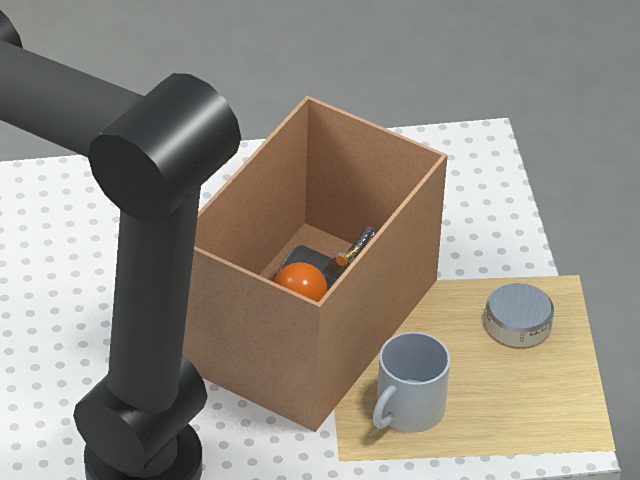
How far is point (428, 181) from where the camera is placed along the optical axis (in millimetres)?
2705

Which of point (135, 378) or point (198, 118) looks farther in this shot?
point (135, 378)

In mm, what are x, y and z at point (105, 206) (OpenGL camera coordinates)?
(-283, 44, -2965)

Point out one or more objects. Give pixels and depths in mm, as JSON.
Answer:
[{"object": "mug", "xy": [412, 382], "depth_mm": 2644}]

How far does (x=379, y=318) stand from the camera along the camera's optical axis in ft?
9.003

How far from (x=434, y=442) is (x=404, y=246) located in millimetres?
239

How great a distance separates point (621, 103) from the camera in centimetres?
414.5

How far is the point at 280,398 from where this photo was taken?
269.6 centimetres

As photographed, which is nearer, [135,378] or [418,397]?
[135,378]

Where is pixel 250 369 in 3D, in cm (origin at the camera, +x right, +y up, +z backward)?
(-8.3, -15.5, -269.2)

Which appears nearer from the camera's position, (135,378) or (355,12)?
(135,378)

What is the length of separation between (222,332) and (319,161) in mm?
299

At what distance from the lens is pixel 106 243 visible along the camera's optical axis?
2917mm

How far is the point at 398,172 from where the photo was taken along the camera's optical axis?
278.8 centimetres

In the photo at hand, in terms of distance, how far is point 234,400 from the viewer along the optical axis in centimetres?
273.3

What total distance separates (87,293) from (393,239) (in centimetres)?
42.7

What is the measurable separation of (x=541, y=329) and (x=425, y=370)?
0.161 meters

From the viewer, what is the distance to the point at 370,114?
4.107 m
